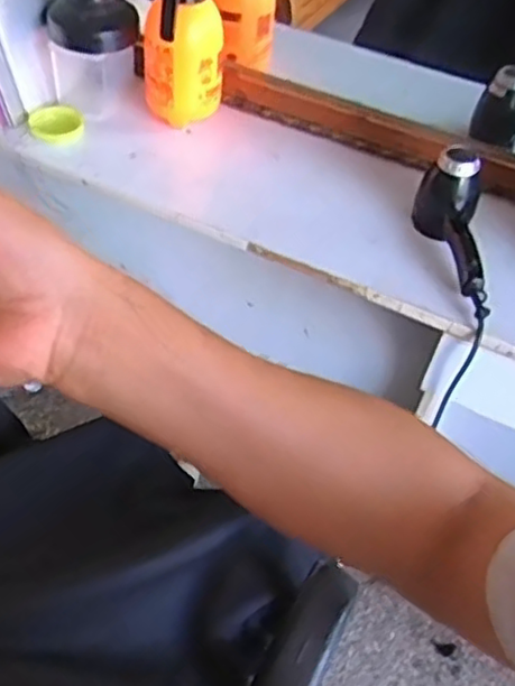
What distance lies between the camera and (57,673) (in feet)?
1.71

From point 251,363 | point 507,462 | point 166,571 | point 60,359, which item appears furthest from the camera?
point 507,462

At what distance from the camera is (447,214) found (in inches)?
43.00

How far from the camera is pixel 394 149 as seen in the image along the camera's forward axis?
126.4 centimetres

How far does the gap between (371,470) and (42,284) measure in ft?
0.53

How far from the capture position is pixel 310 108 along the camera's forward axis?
1.29 metres

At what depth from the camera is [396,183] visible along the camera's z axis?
4.126ft

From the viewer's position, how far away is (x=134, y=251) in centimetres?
165.1

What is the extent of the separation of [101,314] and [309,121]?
42.94 inches

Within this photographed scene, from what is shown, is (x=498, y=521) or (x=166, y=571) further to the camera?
(x=166, y=571)

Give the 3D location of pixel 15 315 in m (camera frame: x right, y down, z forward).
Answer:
(-0.091, -0.010, 0.267)

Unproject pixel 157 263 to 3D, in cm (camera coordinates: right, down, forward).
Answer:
(-23.0, -17.5, 165.7)

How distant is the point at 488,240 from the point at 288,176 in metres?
0.32

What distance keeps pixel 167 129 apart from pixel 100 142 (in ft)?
0.40

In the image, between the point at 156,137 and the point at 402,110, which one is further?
the point at 402,110

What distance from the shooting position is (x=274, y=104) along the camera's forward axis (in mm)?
1324

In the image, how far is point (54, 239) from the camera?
27.2cm

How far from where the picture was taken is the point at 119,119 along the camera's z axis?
1.33 metres

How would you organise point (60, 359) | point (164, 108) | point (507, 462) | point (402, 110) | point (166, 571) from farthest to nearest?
point (402, 110) > point (164, 108) > point (507, 462) > point (166, 571) > point (60, 359)

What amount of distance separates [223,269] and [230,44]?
0.46 m

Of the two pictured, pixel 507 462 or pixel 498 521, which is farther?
pixel 507 462

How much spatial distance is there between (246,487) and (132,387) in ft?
0.23

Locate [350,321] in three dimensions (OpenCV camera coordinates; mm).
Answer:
(203, -43, 1631)
